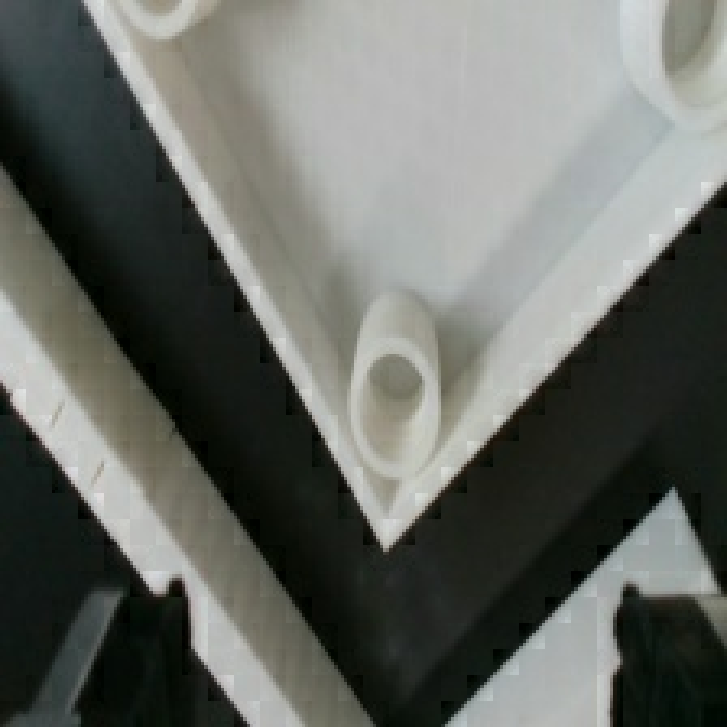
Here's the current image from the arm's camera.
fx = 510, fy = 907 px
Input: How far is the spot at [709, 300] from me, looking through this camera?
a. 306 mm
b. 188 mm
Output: b
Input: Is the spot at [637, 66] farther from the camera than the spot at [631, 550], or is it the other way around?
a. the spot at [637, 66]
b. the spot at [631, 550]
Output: b
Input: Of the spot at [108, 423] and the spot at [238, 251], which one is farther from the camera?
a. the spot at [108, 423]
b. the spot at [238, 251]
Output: a
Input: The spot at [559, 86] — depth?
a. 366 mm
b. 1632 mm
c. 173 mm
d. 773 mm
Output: c
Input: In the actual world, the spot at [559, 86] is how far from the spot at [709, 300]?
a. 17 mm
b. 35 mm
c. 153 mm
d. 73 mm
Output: d
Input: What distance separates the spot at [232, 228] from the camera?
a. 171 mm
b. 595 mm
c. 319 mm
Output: a
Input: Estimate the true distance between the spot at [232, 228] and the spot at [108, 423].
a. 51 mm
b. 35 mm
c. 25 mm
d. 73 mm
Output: d
